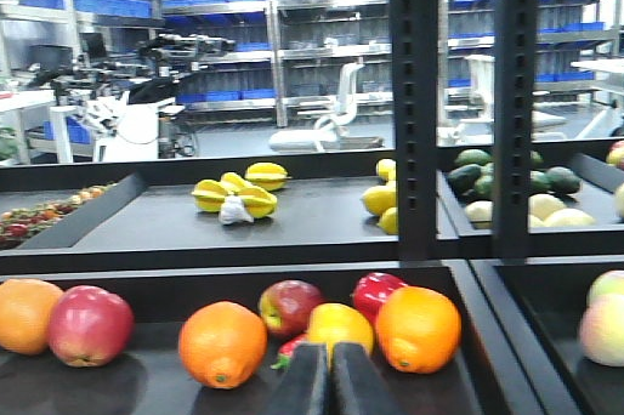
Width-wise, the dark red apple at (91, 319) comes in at 9.0 centimeters.
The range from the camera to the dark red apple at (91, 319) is 69.3 centimeters.
